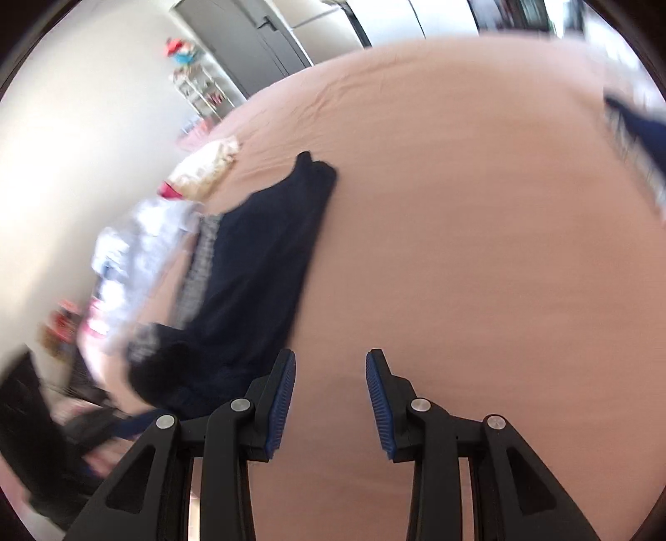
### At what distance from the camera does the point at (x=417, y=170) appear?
roughly 7.4 inches

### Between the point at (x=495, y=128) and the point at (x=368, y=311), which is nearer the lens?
the point at (x=368, y=311)

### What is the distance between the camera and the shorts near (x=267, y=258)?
roughly 7.6 inches

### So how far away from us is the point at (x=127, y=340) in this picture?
roughly 11.0 inches

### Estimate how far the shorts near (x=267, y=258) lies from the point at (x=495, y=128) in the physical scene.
roughly 9.7 inches

